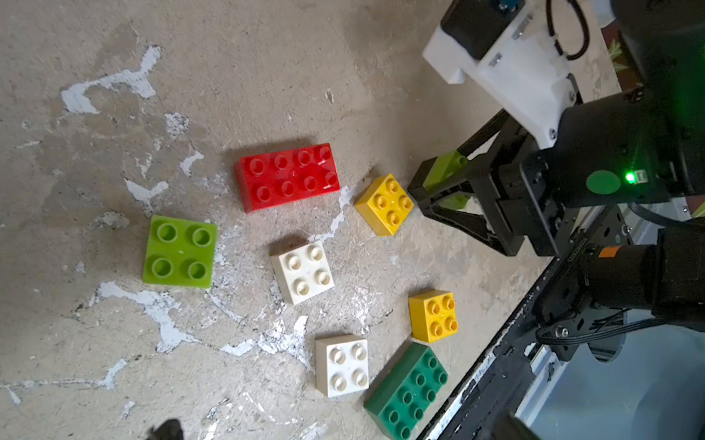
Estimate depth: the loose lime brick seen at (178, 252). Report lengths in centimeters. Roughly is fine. 18 centimeters
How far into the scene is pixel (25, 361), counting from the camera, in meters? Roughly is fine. 0.17 meters
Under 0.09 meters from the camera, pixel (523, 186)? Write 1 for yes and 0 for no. 0
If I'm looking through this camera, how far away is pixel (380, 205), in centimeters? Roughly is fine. 27 centimeters
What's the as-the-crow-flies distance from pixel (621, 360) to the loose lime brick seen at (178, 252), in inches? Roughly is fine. 20 inches
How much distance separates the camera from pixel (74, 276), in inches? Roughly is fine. 7 inches
